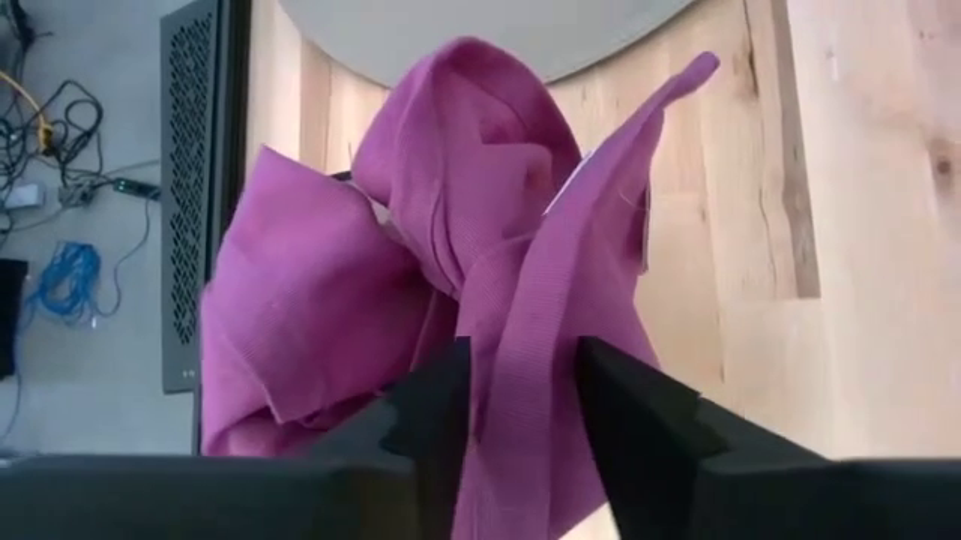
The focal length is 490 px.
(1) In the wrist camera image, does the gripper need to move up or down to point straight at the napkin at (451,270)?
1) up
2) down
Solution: 1) up
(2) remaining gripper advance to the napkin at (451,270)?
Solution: 0.008 m.
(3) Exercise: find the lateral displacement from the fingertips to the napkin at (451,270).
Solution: 0.018 m to the left.
